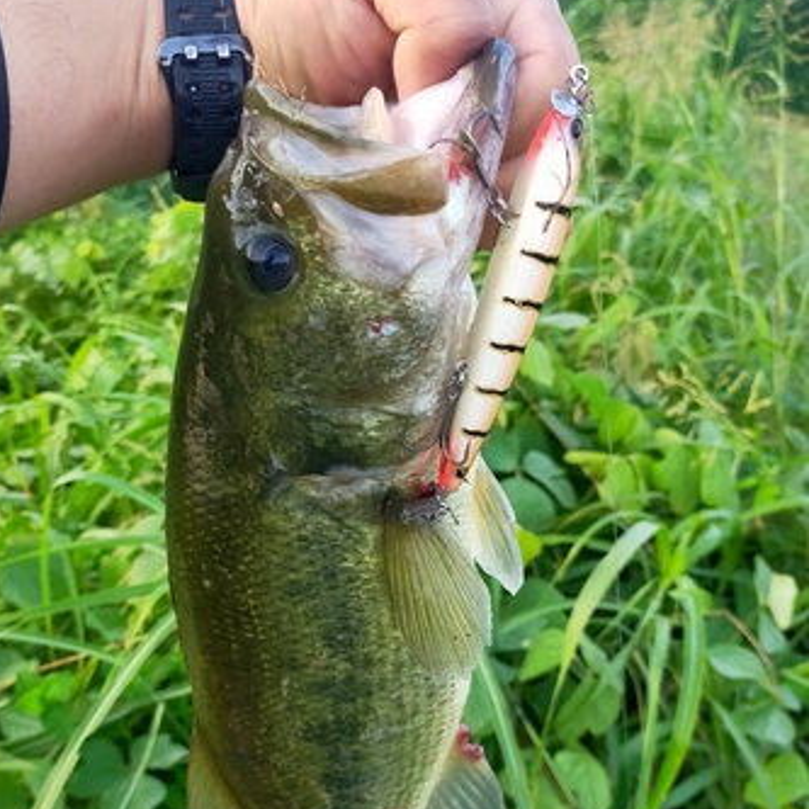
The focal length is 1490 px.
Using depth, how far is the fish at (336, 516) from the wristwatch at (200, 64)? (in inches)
5.8 inches
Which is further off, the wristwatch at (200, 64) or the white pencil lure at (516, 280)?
The wristwatch
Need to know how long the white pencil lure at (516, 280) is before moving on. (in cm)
9.8 centimetres
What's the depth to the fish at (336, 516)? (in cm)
36.5 centimetres
